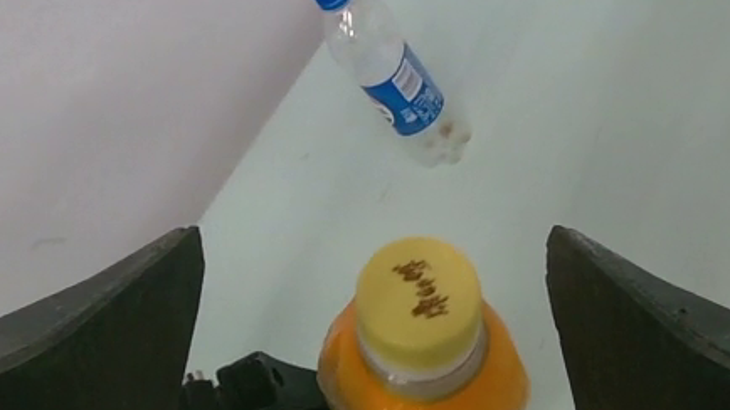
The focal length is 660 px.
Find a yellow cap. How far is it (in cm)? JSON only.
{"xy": [416, 291], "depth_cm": 15.3}
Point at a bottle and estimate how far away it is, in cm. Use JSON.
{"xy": [364, 39], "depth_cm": 54.6}
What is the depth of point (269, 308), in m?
0.69
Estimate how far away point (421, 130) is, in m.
0.62
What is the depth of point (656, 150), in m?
0.56
